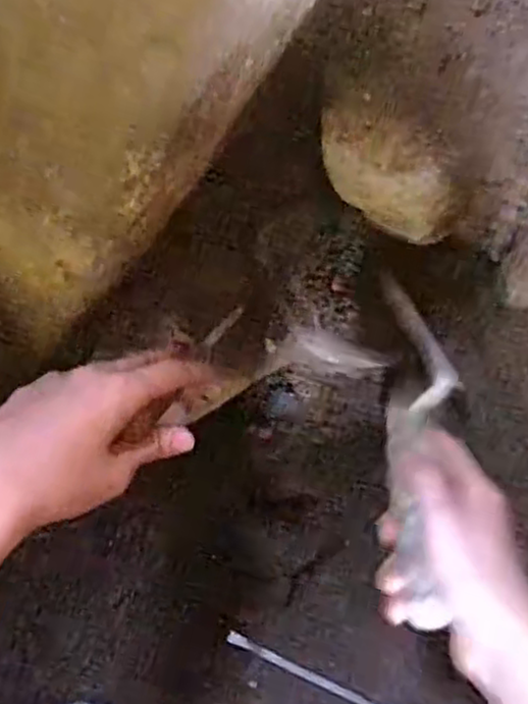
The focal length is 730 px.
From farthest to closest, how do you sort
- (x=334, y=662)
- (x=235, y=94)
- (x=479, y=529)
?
(x=334, y=662) → (x=235, y=94) → (x=479, y=529)

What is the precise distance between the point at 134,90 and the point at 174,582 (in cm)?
39.6

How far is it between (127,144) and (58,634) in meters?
0.377

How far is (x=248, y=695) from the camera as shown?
58.8 centimetres

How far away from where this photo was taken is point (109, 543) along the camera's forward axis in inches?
23.35

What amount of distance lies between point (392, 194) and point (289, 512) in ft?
0.957

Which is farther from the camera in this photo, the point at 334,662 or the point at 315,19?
the point at 334,662

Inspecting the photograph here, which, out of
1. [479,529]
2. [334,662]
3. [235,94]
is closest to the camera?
[479,529]

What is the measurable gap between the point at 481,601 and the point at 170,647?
0.298 metres

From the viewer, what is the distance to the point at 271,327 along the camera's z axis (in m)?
0.579

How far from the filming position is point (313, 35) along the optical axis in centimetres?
49.0

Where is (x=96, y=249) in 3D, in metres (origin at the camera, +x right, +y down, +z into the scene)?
(-0.108, -0.066, 0.459)

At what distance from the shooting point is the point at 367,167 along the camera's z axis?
1.544ft

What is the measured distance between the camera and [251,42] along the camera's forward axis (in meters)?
0.418

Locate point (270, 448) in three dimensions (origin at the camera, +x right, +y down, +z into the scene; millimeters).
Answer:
(4, 83, 634)

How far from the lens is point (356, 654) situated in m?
0.595

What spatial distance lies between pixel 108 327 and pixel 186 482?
16.4 cm

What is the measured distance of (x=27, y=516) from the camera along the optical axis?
0.318 meters

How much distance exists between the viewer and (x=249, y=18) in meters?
0.399

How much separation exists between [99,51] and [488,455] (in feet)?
1.294

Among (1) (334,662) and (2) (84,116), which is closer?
(2) (84,116)

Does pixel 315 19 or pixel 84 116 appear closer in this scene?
pixel 84 116

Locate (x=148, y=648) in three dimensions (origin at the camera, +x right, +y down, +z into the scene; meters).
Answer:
(-0.095, 0.238, 0.585)
